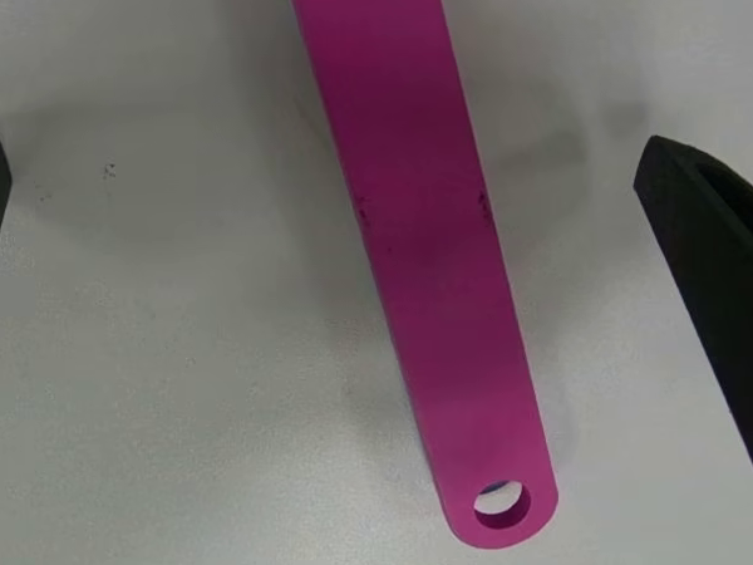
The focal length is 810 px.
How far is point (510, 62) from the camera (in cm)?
12.7
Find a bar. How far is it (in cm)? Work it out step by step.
Location: (403, 156)
Edges: (340, 161), (473, 128)
Apparent size = sqrt((473 - 340)^2 + (161 - 128)^2) = 137 px
Actual size ≈ 2.0 cm
Depth = focal length * actual size / apparent size = 810 * 2.0 / 137 = 11.8 cm
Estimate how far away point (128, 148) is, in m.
0.127
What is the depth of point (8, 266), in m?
0.131
